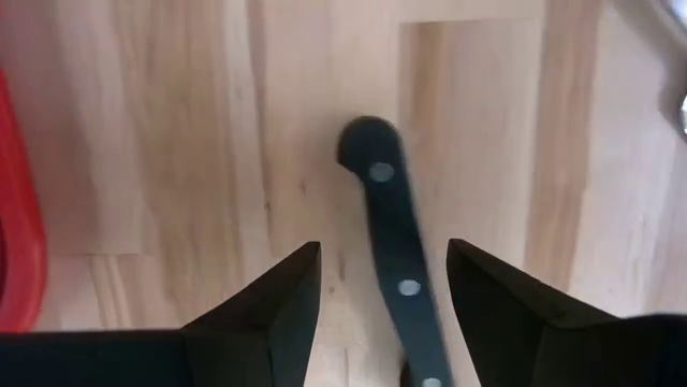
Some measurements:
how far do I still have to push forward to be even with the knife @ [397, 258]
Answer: About 0.3 in, forward only.
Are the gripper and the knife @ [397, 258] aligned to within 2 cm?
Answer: Yes
